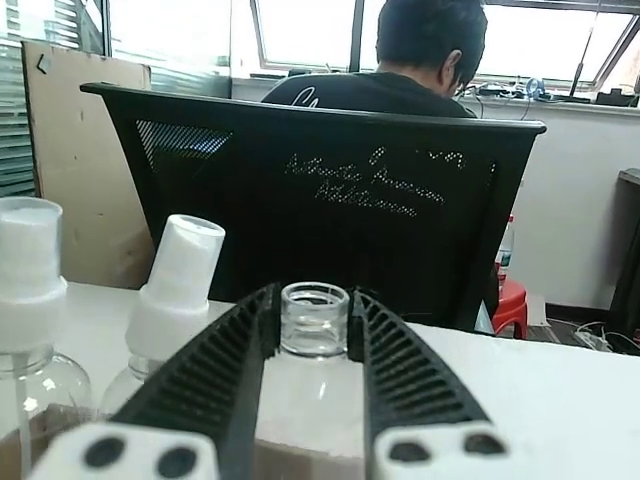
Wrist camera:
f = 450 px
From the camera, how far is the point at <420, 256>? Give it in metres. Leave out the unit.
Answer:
0.53
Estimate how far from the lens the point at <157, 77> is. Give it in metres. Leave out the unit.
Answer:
1.50
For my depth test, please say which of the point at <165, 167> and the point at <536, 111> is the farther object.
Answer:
point at <536, 111>
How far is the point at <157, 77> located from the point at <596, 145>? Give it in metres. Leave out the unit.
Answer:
1.68
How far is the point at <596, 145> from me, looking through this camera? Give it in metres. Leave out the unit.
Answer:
1.82
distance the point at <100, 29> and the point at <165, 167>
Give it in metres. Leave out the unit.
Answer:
0.93
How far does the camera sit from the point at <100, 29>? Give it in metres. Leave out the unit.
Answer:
1.21
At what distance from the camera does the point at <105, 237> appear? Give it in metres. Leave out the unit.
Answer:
1.21
